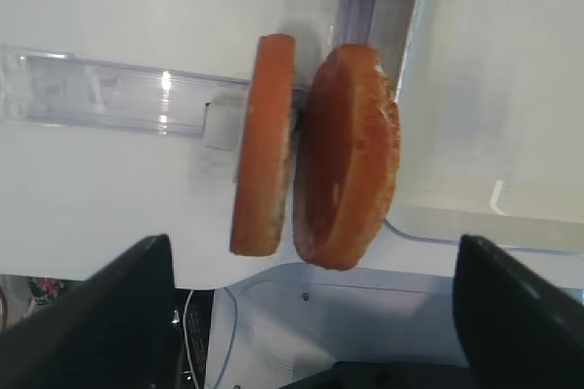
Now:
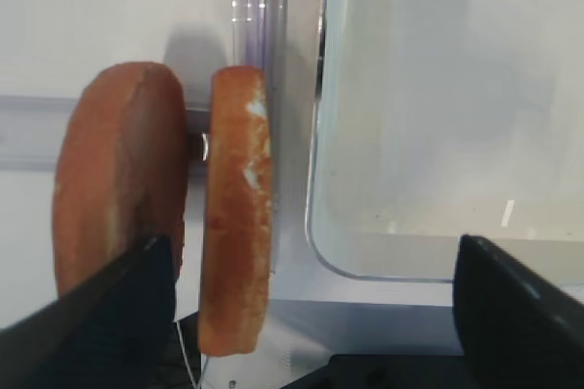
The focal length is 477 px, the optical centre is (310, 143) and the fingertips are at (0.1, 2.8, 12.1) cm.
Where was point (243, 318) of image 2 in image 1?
[368, 221]
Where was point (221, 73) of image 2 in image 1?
[345, 47]
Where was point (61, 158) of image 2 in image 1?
[252, 90]
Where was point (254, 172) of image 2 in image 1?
[386, 111]
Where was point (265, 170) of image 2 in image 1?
[393, 110]
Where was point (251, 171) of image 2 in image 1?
[384, 110]
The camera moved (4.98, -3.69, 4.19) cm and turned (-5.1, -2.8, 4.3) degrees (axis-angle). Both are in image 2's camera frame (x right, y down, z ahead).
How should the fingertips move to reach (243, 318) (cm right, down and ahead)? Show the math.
Same point in image 1: (368, 221)
Lens distortion: small
Corrected for the turn = (368, 221) rotated by (5.1, 2.8, -4.3) degrees = (395, 173)
Disparity in x = 395 − 243 = 152 px
Pixels from centre = 395 − 310 = 85 px
Depth = (focal length × move right − pixels from centre × move ahead) ÷ disparity = (477 × 4.98 − 85 × 4.19) ÷ 152 = (2375.46 − 356.15) ÷ 152 = 2019.31 ÷ 152 = 13.3 cm
Right of the camera = (x − centre x) × depth ÷ focal length = (243 − 310) × 13.3 ÷ 477 = -1.9 cm
Down from the camera = (y − centre y) × depth ÷ focal length = (318 − 143) × 13.3 ÷ 477 = 4.9 cm
From the fingertips = (right, down, depth) − fingertips = (-1.9, 4.9, 13.3) − (0.1, 2.8, 12.1) = (-2.0, 2.1, 1.2) cm
Between the fingers? no
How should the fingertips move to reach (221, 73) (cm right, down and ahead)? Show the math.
Same point in image 1: (345, 47)
Lens distortion: small
Corrected for the turn = (345, 47) rotated by (5.1, 2.8, -4.3) degrees = (360, -2)
Disparity in x = 360 − 221 = 139 px
Pixels from centre = 360 − 310 = 50 px
Depth = (focal length × move right − pixels from centre × move ahead) ÷ disparity = (477 × 4.98 − 50 × 4.19) ÷ 139 = (2375.46 − 209.5) ÷ 139 = 2165.96 ÷ 139 = 15.6 cm
Right of the camera = (x − centre x) × depth ÷ focal length = (221 − 310) × 15.6 ÷ 477 = -2.9 cm
Down from the camera = (y − centre y) × depth ÷ focal length = (73 − 143) × 15.6 ÷ 477 = -2.3 cm
From the fingertips = (right, down, depth) − fingertips = (-2.9, -2.3, 15.6) − (0.1, 2.8, 12.1) = (-3.0, -5.1, 3.5) cm
Between the fingers? no
